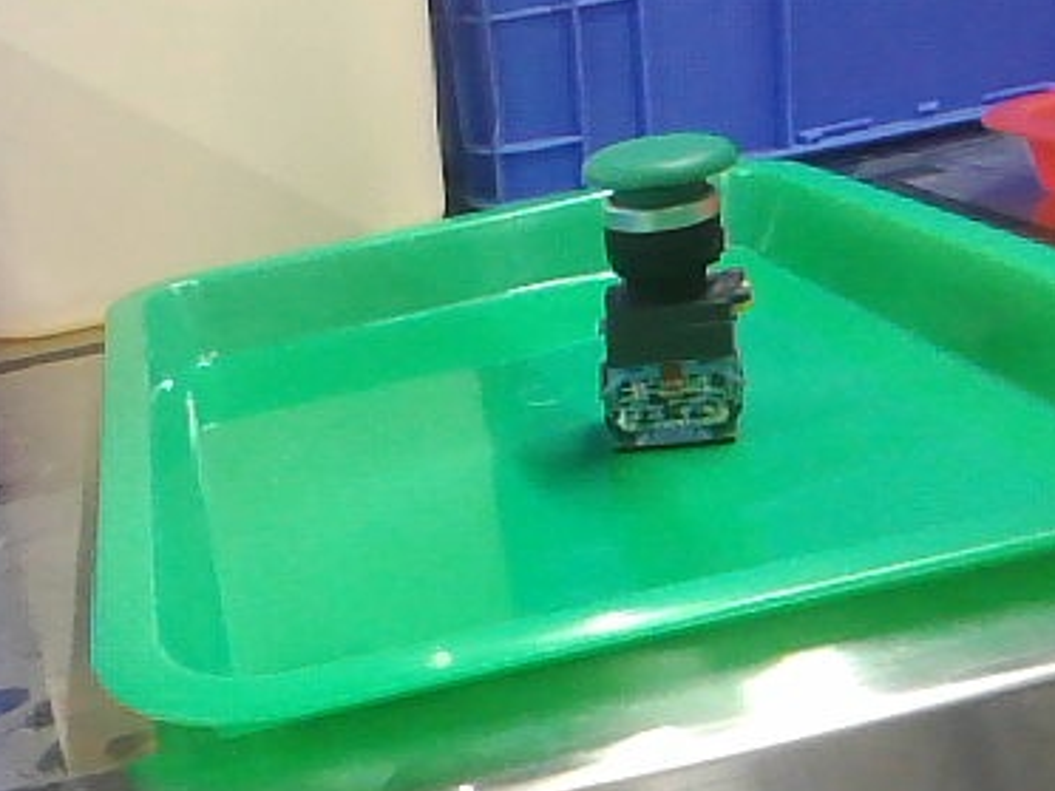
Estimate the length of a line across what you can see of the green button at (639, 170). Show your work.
Real size ~ 3.3 cm
Opposite edges: (585, 170), (721, 170)
Size in pixels = 721 - 585 = 136 px
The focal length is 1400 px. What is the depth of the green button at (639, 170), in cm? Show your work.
Distance from the camera = focal length * real size / size in pixels = 1400 * 3.3 / 136 = 34.0 cm
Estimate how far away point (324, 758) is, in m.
0.244
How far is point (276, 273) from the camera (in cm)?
52.3
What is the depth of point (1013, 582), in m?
0.254
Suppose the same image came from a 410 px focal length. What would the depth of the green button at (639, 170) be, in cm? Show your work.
Distance from the camera = focal length * real size / size in pixels = 410 * 3.3 / 136 = 9.9 cm
